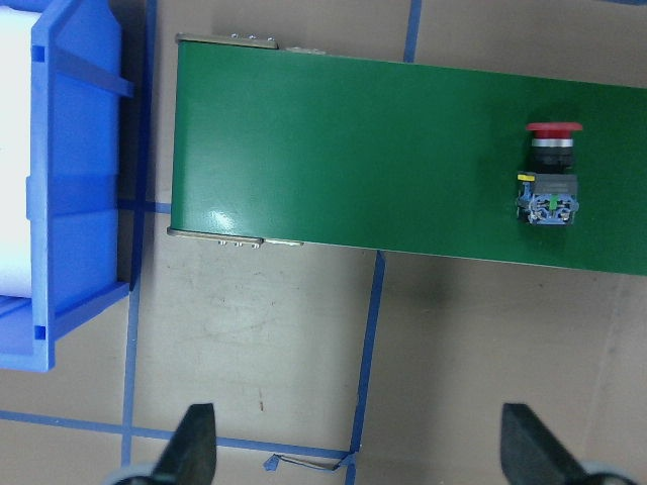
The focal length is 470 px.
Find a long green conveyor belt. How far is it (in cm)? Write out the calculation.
Position in the image: (301, 147)
Edge pixels: (404, 250), (421, 65)
Span in the image = √((421 − 404)² + (250 − 65)²) = 186 px
Real span ≈ 14.8 cm
Distance from the camera = focal length × real span ÷ span in the image = 470 × 14.8 ÷ 186 = 37.4 cm
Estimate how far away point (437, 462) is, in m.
0.494
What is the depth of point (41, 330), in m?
0.333
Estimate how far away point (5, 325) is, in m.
0.382
